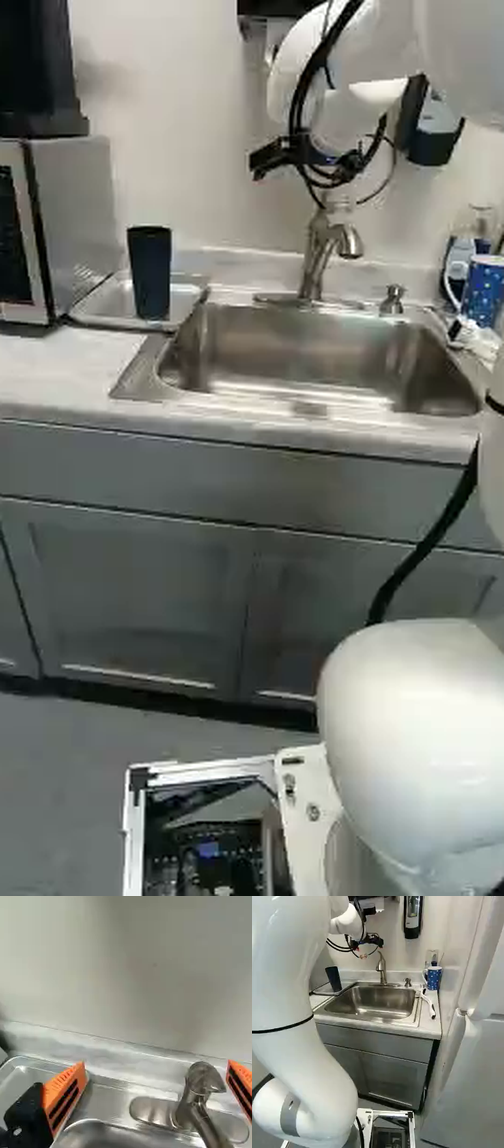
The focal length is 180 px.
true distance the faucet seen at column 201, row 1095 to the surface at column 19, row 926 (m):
0.40
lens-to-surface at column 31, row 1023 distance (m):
0.52
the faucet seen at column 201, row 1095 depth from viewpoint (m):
0.27
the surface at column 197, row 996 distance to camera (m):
0.30
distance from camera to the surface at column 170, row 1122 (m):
0.38
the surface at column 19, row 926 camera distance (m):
0.32
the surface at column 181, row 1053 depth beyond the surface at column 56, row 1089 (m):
0.26
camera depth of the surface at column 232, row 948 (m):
0.23
